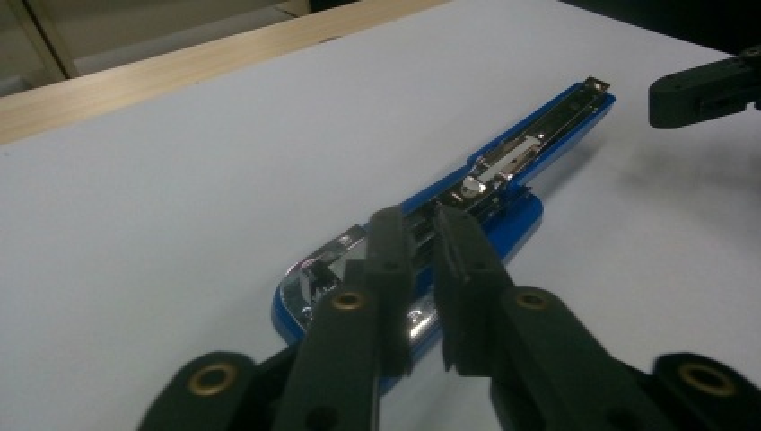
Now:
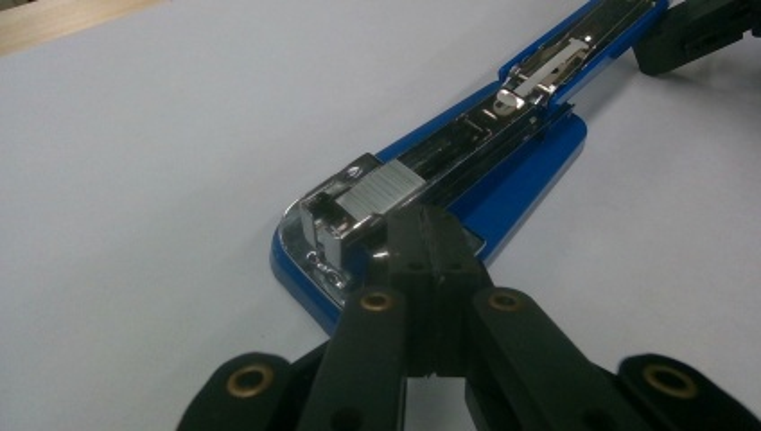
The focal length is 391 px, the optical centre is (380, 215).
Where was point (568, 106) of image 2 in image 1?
[525, 189]
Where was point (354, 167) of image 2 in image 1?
[345, 237]
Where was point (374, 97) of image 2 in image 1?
[365, 174]
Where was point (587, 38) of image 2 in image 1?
[540, 135]
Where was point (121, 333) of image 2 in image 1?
[139, 372]
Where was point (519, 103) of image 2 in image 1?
[482, 188]
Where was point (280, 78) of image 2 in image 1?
[286, 154]
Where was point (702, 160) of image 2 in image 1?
[641, 237]
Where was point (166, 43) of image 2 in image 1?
[189, 121]
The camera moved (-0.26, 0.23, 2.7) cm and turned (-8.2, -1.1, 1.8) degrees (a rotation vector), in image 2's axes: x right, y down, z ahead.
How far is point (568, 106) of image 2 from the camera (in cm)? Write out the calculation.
In image 1: (525, 189)
Lens distortion: small
Without the rotation = (525, 189) rotated by (8.2, 1.1, -1.8) degrees = (535, 127)
Parallax in x = 535 - 568 = -33 px
Pixels from centre = 535 - 380 = 155 px
Depth = (focal length * move right - pixels from centre * move ahead) / parallax = (391 * (-0.26) - 155 * 2.7) / (-33) = (-101.66 - 418.5) / (-33) = -520.16 / (-33) = 15.8 cm
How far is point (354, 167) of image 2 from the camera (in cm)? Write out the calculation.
In image 1: (345, 237)
Lens distortion: small
Without the rotation = (345, 237) rotated by (8.2, 1.1, -1.8) degrees = (352, 182)
Parallax in y = 182 - 167 = 15 px
Pixels from centre = 182 - 215 = -33 px
Depth = (focal length * move down - pixels from centre * move ahead) / parallax = (391 * 0.23 - (-33) * 2.7) / 15 = (89.93 - (-89.1)) / 15 = 179.03 / 15 = 11.9 cm
